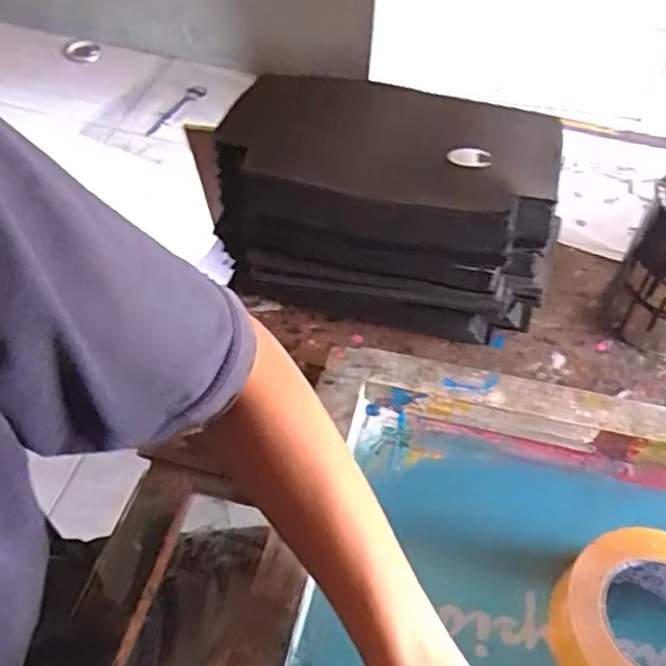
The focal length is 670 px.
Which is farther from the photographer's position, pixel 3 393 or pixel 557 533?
pixel 557 533

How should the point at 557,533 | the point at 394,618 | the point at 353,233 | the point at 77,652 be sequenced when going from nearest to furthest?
the point at 394,618 < the point at 77,652 < the point at 557,533 < the point at 353,233

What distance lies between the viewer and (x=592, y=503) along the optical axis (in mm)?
514

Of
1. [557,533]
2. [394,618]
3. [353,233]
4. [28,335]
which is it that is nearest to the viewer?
[28,335]

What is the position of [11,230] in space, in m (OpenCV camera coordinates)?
(-0.119, -0.038, 0.259)

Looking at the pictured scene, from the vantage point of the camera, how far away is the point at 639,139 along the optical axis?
82.8cm

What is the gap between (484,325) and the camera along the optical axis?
1.953 feet

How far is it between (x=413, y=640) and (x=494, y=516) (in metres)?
0.17

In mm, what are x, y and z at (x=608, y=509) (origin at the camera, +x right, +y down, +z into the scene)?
(220, 141, 510)

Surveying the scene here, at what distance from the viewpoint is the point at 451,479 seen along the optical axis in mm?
530

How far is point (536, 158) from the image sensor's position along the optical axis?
0.56m

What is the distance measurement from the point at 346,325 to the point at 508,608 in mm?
286

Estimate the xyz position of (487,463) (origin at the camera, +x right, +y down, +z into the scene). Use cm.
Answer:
(12.8, 10.8, 53.9)

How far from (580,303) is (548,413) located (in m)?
0.17

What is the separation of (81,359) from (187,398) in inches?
3.18

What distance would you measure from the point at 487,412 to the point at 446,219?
0.16 meters

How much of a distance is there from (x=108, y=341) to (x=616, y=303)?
1.606 ft

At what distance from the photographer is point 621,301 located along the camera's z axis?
0.62 metres

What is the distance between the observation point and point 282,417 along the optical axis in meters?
0.40

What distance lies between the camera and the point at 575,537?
0.49 meters

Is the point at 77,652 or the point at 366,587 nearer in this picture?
the point at 366,587

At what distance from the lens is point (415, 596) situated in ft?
1.26
